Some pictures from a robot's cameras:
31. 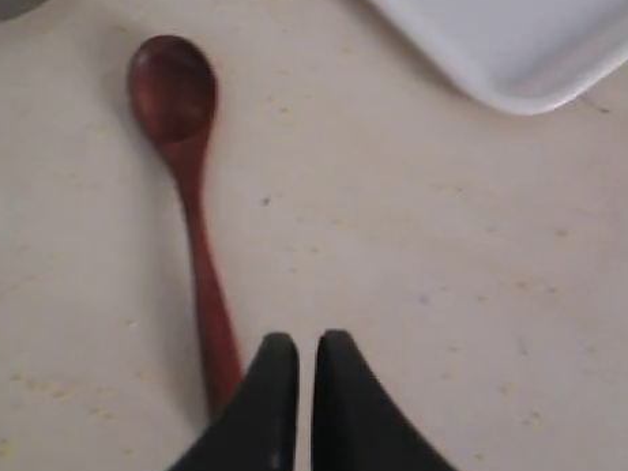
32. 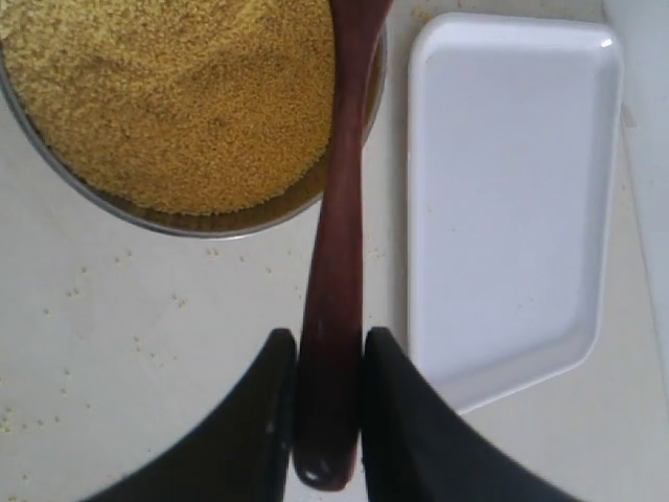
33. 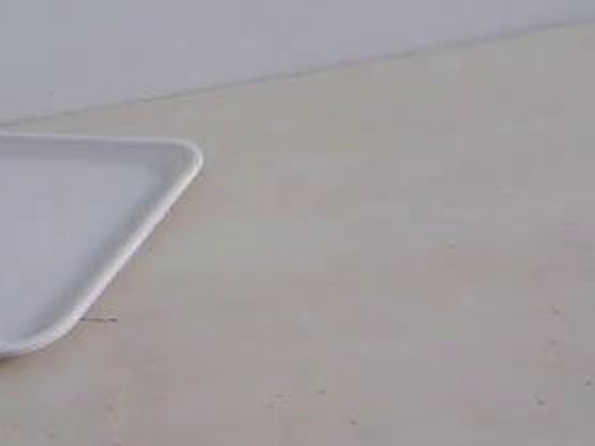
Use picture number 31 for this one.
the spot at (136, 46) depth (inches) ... 13
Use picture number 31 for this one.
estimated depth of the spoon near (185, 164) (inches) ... 11
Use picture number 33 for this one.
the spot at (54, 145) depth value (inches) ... 25
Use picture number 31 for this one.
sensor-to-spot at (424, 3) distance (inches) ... 12
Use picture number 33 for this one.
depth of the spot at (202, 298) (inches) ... 20
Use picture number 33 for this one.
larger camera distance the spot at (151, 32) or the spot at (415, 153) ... spot at (151, 32)
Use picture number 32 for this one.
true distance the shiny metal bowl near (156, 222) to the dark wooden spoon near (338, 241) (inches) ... 4
